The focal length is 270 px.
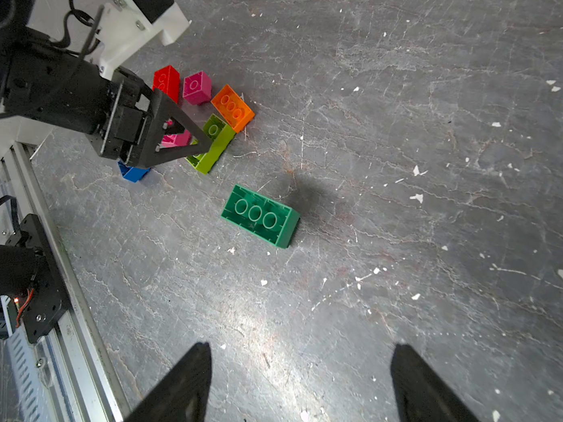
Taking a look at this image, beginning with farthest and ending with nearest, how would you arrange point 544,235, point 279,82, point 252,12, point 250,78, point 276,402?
point 252,12 → point 250,78 → point 279,82 → point 276,402 → point 544,235

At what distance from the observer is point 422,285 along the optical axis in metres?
0.220

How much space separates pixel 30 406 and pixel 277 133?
0.445m

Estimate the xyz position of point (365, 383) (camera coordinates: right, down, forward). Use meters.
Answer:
(0.070, 0.132, 0.223)

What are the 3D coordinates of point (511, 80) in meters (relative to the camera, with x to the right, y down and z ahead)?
(0.211, -0.112, 0.225)

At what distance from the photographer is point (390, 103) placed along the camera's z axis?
270 millimetres

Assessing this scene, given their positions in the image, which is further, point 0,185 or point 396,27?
point 0,185

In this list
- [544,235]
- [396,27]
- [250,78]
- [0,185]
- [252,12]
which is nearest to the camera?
[544,235]

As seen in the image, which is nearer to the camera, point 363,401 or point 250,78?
point 363,401

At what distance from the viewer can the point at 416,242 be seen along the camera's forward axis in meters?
0.230

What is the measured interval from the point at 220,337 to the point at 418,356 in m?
0.247

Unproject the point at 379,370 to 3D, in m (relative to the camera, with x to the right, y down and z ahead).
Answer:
(0.081, 0.122, 0.220)

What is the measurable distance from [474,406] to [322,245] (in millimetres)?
161

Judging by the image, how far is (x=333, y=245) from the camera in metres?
0.262

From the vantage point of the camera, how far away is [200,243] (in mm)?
332

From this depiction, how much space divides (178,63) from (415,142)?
382 mm

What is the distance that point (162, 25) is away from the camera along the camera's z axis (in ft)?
0.798

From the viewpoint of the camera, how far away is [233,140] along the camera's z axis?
0.351 metres

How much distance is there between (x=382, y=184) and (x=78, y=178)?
47.9 cm

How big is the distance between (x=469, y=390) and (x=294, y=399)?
0.140m

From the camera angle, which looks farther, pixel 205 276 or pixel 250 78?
pixel 250 78

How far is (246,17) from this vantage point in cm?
40.0

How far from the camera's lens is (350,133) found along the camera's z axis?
28.2 cm
